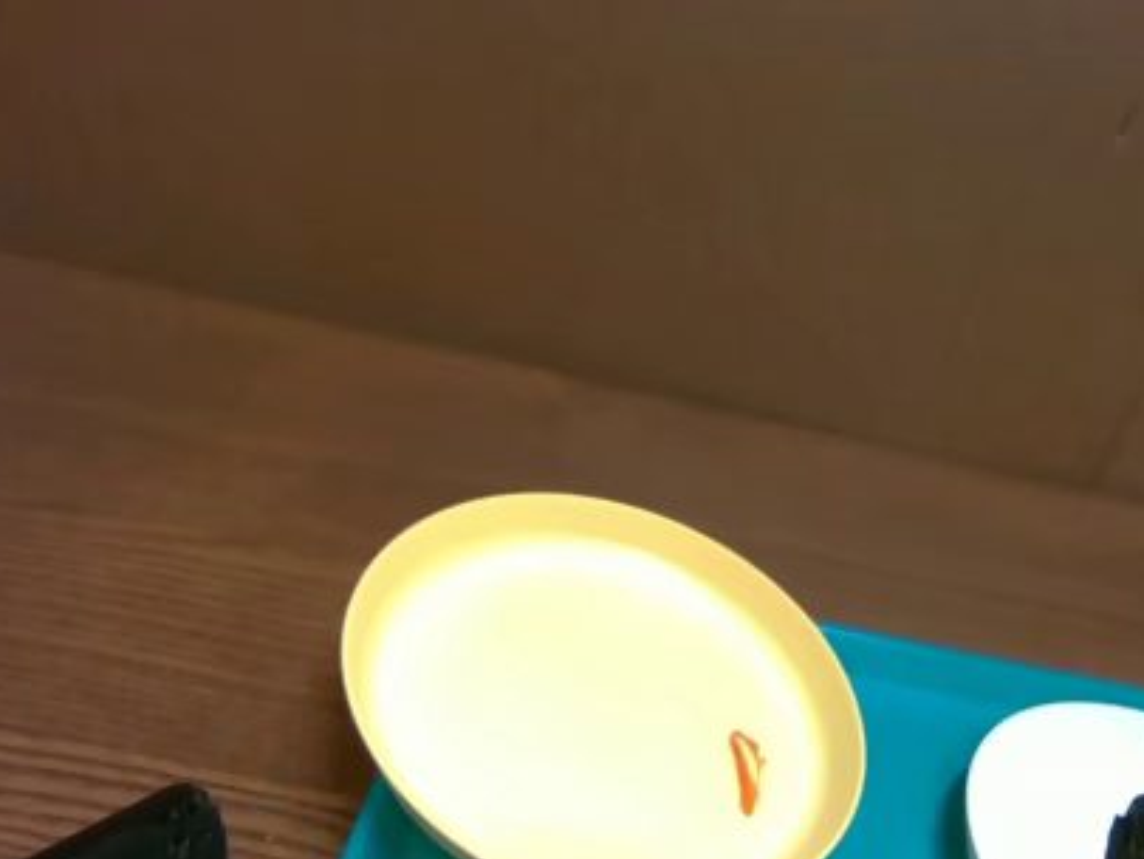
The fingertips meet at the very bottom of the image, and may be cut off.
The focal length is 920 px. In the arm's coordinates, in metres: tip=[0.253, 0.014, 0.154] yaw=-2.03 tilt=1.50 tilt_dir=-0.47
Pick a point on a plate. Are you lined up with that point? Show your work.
Plate: at (603, 705)
Spot straight below the gripper: below the picture
Error right in the picture ≈ 0.012 m
Error up in the picture ≈ 0.189 m
Picture right, in the arm's axes = (cos(yaw), sin(yaw)) = (cos(-2.03), sin(-2.03)) = (-0.443, -0.896)
Picture up, in the arm's axes = (-sin(yaw), cos(yaw)) = (0.896, -0.443)
Move = error right × picture right + error up × picture up = 0.012 × (-0.443, -0.896) + 0.189 × (0.896, -0.443) = (0.164, -0.094) m
Goal = tip + move = (0.253, 0.014) + (0.164, -0.094) = (0.417, -0.080) m
Length of the move = √(0.164² + (-0.094)²) = 0.189 m
Lined up (within 0.02 m)? 0.189 ≥ 0.02, so no
